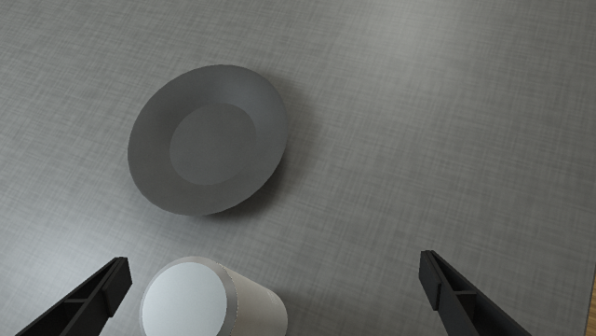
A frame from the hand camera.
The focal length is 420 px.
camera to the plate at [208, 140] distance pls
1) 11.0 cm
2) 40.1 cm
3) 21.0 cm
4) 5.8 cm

2

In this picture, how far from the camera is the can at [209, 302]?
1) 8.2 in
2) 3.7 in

1

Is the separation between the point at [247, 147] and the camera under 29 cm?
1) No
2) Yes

1

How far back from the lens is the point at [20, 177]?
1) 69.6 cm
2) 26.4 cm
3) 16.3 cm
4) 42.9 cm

4

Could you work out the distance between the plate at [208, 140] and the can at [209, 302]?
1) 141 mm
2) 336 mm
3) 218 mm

3

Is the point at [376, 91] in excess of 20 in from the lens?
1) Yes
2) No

2

